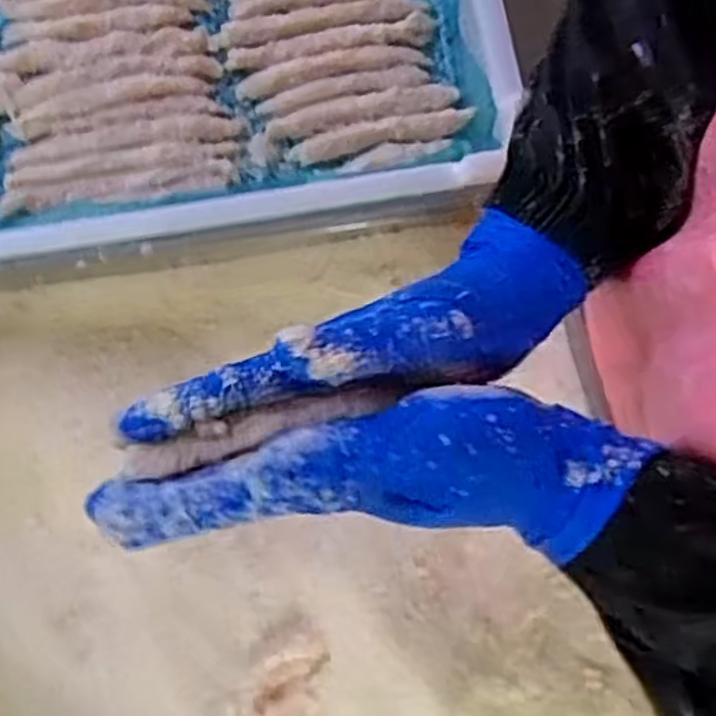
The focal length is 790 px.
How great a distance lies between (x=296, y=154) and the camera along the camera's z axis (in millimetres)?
513

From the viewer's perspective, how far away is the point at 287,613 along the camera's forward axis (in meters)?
0.515

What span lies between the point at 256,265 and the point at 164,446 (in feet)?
0.814

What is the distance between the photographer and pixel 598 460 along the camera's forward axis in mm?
312

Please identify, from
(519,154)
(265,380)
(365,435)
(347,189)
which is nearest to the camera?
(365,435)

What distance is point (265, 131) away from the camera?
1.674 feet

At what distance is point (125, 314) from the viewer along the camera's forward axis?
54.7 centimetres

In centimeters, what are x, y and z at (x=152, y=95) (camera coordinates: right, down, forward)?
(-13.8, -17.6, 49.8)

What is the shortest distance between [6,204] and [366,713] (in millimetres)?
386

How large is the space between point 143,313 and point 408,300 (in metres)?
0.294

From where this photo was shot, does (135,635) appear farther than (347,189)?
Yes

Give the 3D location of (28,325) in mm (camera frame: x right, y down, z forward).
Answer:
(-231, -22, 532)

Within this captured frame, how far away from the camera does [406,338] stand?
0.983 ft

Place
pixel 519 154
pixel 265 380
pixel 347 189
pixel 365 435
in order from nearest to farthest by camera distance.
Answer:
pixel 365 435
pixel 265 380
pixel 519 154
pixel 347 189

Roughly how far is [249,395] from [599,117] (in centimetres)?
18.3

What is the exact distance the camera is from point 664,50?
0.326 m

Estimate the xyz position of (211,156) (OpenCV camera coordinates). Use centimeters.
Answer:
(-9.7, -13.4, 50.3)

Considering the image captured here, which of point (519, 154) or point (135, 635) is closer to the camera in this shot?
point (519, 154)

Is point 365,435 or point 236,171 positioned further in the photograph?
point 236,171

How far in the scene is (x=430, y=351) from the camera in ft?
0.995

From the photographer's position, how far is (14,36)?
499 millimetres

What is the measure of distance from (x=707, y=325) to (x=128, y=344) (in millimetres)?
382

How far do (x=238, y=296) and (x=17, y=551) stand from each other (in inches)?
8.93
